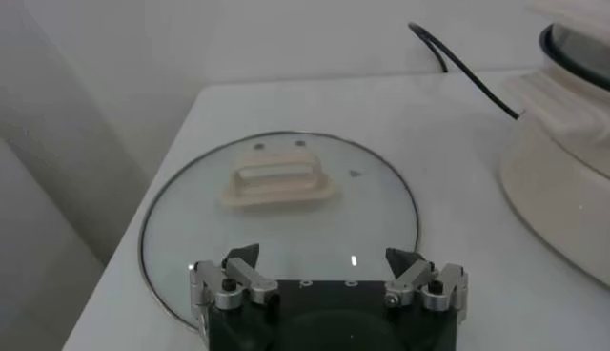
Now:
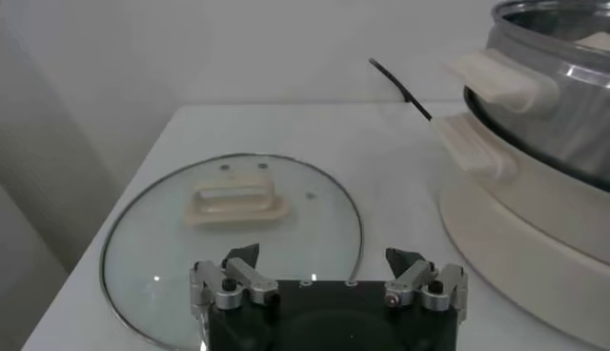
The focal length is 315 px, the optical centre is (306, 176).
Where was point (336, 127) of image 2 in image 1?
[373, 101]
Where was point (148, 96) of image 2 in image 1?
[172, 78]
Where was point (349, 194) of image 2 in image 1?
[396, 171]
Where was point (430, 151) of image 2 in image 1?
[480, 123]
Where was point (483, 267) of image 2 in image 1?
[567, 247]
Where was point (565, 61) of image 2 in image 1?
out of view
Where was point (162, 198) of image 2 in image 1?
[196, 181]
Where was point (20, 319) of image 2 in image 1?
[60, 307]
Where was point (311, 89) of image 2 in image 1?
[342, 62]
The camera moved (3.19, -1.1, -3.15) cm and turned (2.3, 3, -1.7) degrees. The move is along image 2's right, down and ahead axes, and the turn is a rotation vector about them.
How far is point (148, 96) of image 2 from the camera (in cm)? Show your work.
In image 1: (172, 78)
Lens distortion: small
Without the rotation = (172, 78) rotated by (-2.3, -3, 1.7) degrees = (157, 85)
Parallax in y = 85 - 96 = -11 px
Pixels from centre = 85 - 176 = -91 px
Depth = (focal length * move down - pixels from centre * move ahead) / parallax = (315 * (-1.1) - (-91) * (-3.15)) / (-11) = (-346.5 - 286.65) / (-11) = -633.15 / (-11) = 57.6 cm
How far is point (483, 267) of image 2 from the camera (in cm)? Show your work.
In image 1: (567, 247)
Lens distortion: small
Without the rotation = (567, 247) rotated by (-2.3, -3, 1.7) degrees = (540, 265)
Parallax in x = 540 - 483 = 57 px
Pixels from centre = 540 - 306 = 234 px
Depth = (focal length * move right - pixels from centre * move ahead) / parallax = (315 * 3.19 - 234 * (-3.15)) / 57 = (1004.85 - (-737.1)) / 57 = 1741.95 / 57 = 30.6 cm
